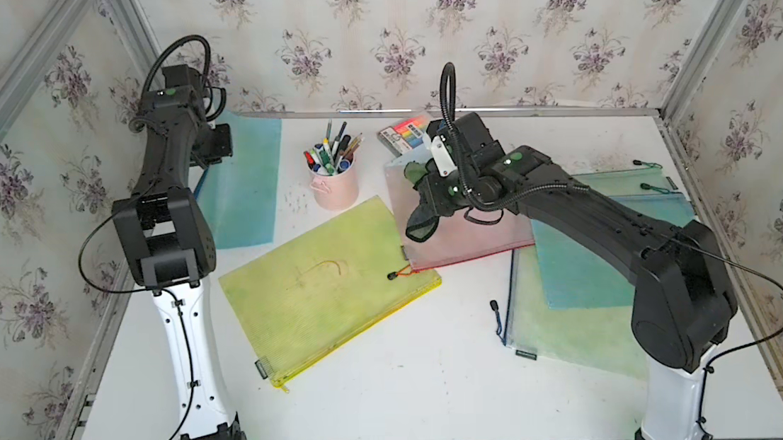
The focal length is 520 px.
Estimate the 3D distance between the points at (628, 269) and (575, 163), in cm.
63.8
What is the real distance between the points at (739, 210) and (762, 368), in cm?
31.9
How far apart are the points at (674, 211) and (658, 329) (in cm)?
63.7
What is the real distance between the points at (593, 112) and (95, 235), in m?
1.091
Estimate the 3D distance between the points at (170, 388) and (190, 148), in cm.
32.8
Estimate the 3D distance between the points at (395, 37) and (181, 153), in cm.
57.3
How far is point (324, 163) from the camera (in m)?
0.986
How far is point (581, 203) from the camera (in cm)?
58.2
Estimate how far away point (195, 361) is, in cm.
65.5
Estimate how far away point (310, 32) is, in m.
1.121
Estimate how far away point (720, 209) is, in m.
1.116
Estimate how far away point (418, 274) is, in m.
0.969
